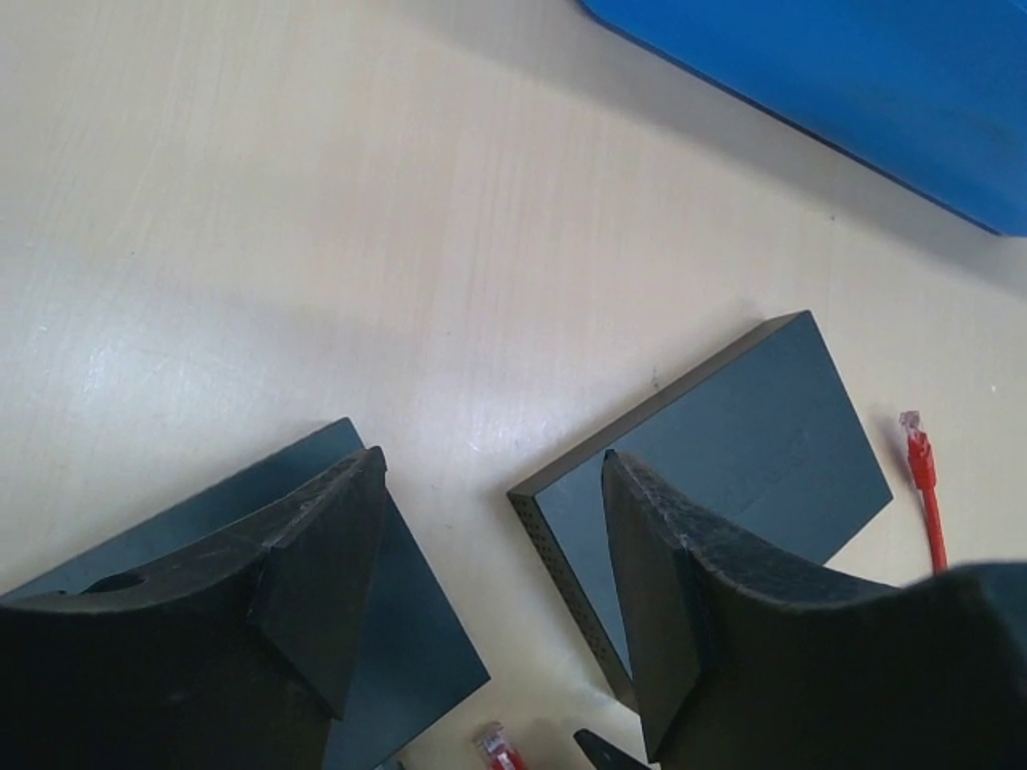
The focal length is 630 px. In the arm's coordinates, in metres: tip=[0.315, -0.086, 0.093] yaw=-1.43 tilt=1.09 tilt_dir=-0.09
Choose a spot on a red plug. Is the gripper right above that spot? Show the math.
Red plug: at (918, 445)
Where the gripper would land: (412, 472)
Error right in the image ≈ 0.249 m
Error up in the image ≈ 0.014 m
Image right, in the arm's axes = (cos(yaw), sin(yaw)) = (cos(-1.43), sin(-1.43)) = (0.140, -0.990)
Image up, in the arm's axes = (-sin(yaw), cos(yaw)) = (0.990, 0.140)
Move = error right · image right + error up · image up = 0.249 · (0.140, -0.990) + 0.014 · (0.990, 0.140) = (0.049, -0.245) m
New position = tip + move = (0.315, -0.086) + (0.049, -0.245) = (0.364, -0.331) m
Length of the move = √(0.049² + (-0.245)²) = 0.250 m
Lined up (within 0.02 m)? 0.250 ≥ 0.02, so no
